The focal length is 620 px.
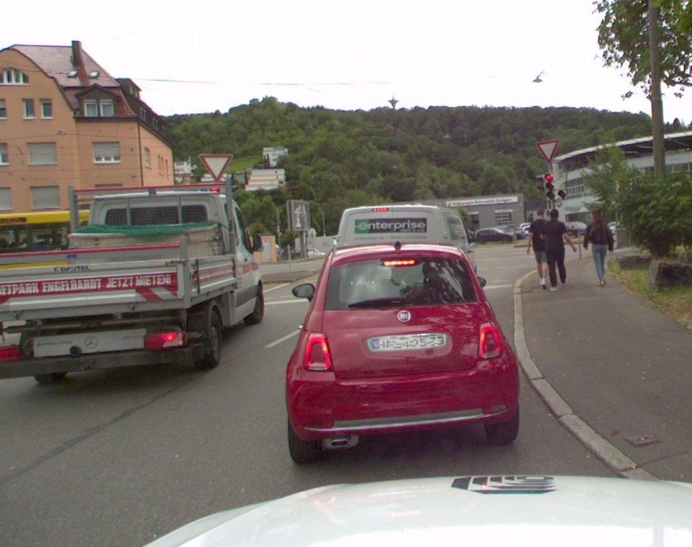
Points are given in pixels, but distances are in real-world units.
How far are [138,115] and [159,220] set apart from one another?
48.1 metres

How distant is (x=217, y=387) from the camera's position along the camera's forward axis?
7.19 m

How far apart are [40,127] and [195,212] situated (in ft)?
153

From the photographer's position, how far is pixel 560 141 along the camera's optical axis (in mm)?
18158

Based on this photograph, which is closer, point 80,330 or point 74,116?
point 80,330

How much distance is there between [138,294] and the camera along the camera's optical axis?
7.03 metres

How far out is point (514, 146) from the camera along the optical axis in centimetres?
3921

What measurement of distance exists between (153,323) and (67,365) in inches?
33.7

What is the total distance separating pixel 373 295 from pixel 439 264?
0.55 metres

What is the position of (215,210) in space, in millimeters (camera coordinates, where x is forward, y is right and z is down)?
(9755, -1764, -930)

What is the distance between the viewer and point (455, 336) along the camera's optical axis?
4244mm

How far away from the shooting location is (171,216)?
972 centimetres

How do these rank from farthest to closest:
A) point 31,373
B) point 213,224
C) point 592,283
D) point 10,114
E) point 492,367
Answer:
point 10,114
point 592,283
point 213,224
point 31,373
point 492,367

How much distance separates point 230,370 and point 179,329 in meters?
0.71

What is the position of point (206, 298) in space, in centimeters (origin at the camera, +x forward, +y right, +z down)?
(786, -150, 27)

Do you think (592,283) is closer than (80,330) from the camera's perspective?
No

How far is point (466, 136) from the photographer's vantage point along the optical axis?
3567 centimetres

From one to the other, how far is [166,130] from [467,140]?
122 feet

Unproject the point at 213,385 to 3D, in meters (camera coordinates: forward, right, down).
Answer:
(7.26, -1.30, 1.16)

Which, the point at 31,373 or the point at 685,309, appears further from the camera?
the point at 685,309

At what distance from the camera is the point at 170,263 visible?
8.99 meters

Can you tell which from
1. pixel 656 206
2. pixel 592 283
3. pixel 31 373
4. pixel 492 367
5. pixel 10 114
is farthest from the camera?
pixel 10 114

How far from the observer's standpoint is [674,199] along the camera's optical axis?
1595 centimetres
